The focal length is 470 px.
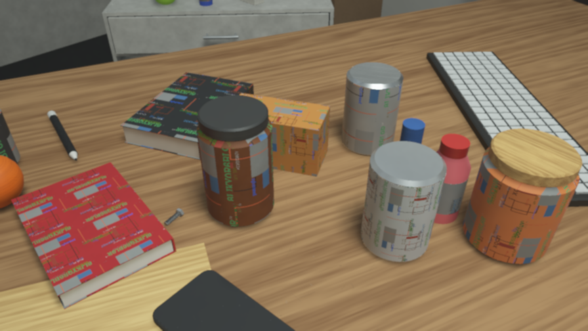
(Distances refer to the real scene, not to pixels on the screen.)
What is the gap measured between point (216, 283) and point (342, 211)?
0.582ft

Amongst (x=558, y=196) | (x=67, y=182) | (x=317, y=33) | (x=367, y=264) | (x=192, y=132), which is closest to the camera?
(x=558, y=196)

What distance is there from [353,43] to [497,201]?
1.955 feet

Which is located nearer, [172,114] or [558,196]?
[558,196]

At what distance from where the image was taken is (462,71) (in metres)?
0.826

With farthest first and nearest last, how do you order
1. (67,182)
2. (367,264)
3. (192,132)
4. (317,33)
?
(317,33)
(192,132)
(67,182)
(367,264)

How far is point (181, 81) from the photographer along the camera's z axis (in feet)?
2.518

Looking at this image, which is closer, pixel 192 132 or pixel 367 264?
pixel 367 264

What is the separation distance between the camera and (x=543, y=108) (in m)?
0.723

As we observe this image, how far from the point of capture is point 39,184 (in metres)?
0.600

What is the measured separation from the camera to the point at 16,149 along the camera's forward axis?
2.061 ft

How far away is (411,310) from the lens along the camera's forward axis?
448 mm

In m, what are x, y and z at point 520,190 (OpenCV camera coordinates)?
(0.212, 0.024, 0.437)

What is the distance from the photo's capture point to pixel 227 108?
0.490m

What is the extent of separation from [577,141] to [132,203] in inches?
24.44

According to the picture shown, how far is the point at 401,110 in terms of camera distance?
2.470 ft

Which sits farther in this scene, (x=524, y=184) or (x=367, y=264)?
(x=367, y=264)

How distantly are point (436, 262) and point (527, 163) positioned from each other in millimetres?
137

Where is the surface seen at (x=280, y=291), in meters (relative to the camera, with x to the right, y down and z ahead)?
(-0.013, 0.125, 0.466)

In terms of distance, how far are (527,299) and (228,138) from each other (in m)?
0.334

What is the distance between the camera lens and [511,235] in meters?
0.468

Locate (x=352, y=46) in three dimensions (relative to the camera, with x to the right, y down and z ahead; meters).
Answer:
(0.119, -0.245, 0.960)

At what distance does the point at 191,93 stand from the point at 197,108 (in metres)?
0.050
